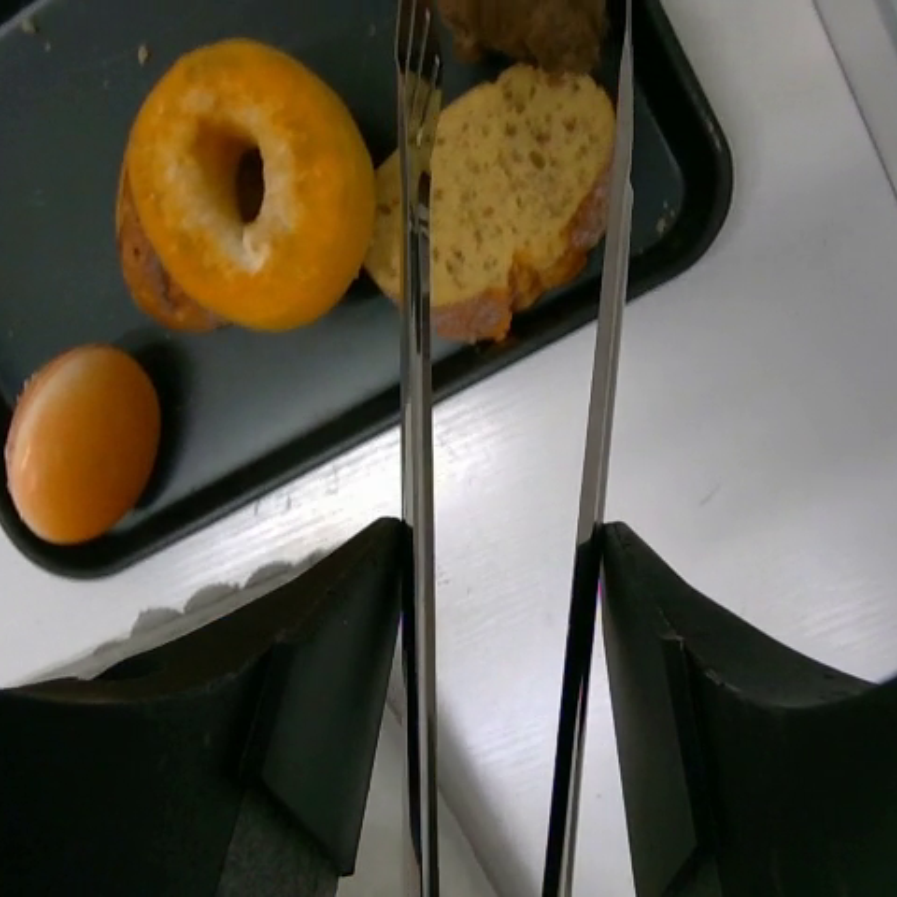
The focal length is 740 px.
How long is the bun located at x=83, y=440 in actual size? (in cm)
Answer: 8.6 centimeters
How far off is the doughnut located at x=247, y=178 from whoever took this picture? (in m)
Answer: 0.263 meters
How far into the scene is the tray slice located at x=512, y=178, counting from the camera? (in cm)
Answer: 26.8 centimeters
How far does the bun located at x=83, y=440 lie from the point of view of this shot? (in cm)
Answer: 28.9 centimeters
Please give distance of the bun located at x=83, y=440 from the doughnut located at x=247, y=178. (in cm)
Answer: 12.4 centimeters
